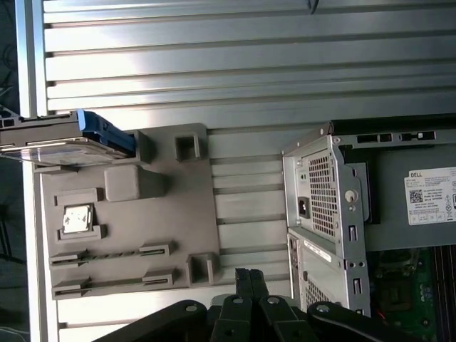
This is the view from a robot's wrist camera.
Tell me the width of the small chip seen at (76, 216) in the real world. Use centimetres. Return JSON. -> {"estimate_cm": 3.4}
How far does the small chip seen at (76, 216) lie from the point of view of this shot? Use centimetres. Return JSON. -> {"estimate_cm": 35.1}
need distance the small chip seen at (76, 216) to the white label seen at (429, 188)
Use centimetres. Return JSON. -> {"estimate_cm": 37.5}
